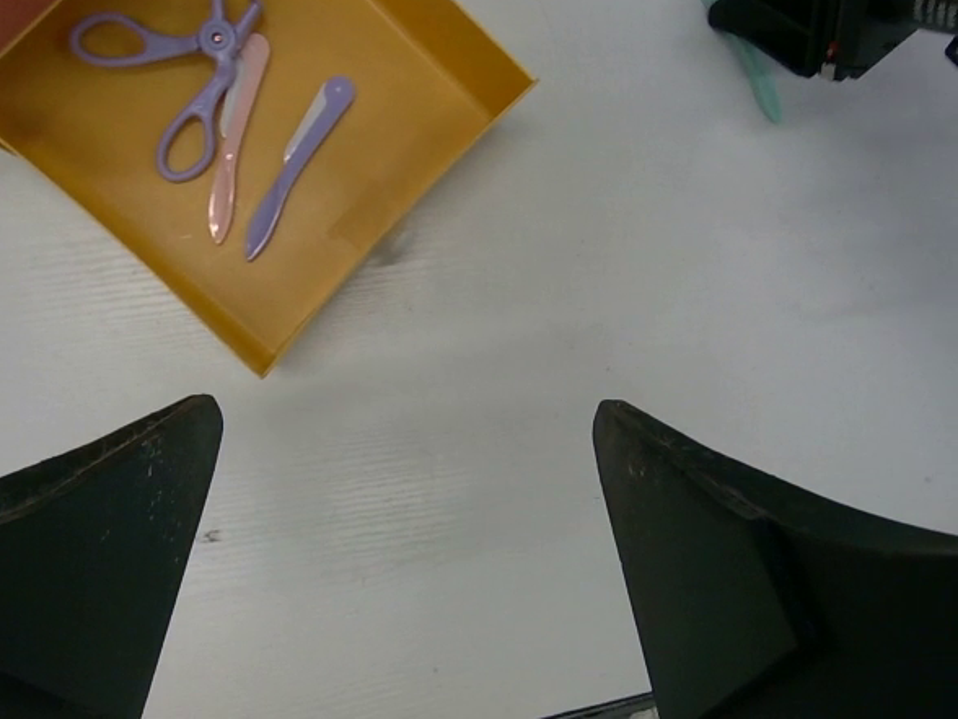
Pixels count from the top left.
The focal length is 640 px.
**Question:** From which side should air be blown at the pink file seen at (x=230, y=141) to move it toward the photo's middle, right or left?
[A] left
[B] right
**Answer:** [A]

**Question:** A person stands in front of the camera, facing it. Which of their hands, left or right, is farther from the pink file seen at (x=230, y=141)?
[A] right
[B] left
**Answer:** [B]

